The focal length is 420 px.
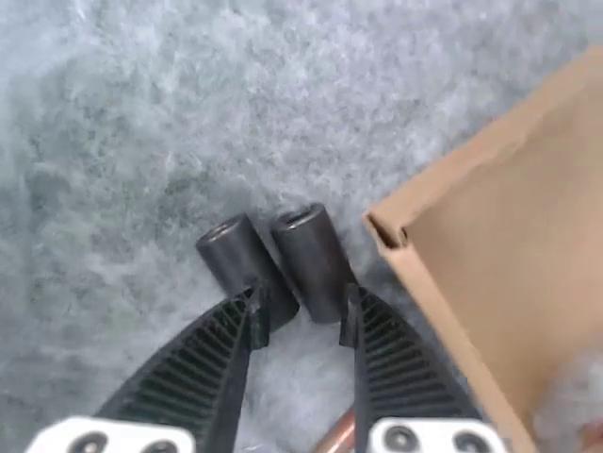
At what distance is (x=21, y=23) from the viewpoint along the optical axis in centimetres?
12.1

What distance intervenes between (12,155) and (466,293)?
14.9 cm

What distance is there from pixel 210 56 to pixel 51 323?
0.098 meters

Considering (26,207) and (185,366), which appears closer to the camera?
(185,366)

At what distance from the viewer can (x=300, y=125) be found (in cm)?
12.9

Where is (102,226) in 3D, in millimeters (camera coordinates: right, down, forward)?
(-64, 0, 131)

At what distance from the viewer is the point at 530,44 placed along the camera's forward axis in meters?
0.130

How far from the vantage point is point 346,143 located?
5.14 inches

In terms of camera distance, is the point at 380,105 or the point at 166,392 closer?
the point at 166,392

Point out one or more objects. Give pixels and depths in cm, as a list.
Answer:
- cardboard box (491,235): 14.0 cm
- copper bolt (334,433): 14.8 cm

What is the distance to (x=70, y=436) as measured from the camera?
0.071 meters

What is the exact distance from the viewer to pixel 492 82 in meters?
0.131

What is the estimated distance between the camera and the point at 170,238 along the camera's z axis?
0.132 meters

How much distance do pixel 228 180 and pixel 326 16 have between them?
5.6cm

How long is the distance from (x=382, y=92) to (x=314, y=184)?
3.4cm

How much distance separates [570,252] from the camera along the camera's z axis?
142 mm

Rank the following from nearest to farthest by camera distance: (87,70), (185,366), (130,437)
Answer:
1. (130,437)
2. (185,366)
3. (87,70)

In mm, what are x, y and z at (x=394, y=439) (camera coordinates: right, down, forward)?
(15, 37, 75)
